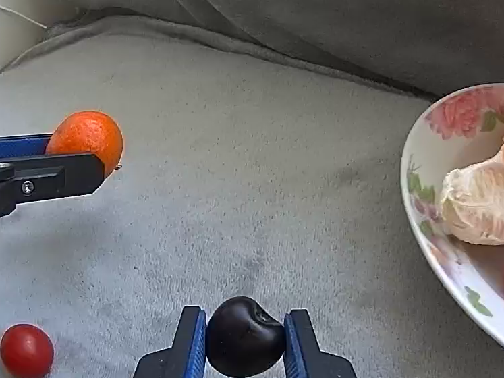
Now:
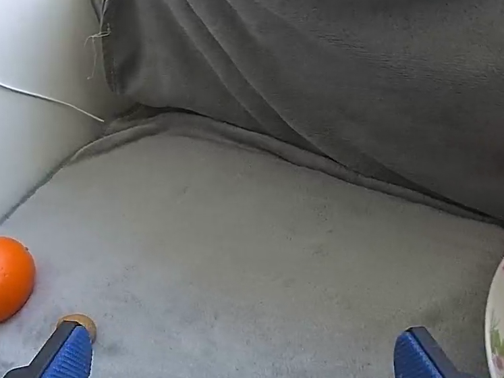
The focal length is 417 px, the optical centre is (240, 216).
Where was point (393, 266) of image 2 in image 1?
[309, 129]
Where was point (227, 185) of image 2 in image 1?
[153, 70]
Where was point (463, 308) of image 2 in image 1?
[385, 168]
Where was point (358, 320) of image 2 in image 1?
[265, 176]
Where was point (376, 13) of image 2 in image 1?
out of view
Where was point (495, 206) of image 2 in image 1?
[425, 77]
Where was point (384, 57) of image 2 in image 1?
out of view
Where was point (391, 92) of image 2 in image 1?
out of view
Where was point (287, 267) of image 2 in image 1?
[197, 131]
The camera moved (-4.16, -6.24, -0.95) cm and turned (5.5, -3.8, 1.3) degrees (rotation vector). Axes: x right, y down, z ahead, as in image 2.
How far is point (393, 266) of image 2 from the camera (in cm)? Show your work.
In image 1: (309, 129)
Lens distortion: too large to triangulate
Depth by eye ≈ 25.4 cm
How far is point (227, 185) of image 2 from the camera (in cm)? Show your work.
In image 1: (153, 70)
Lens distortion: too large to triangulate
Depth by eye ≈ 34.8 cm
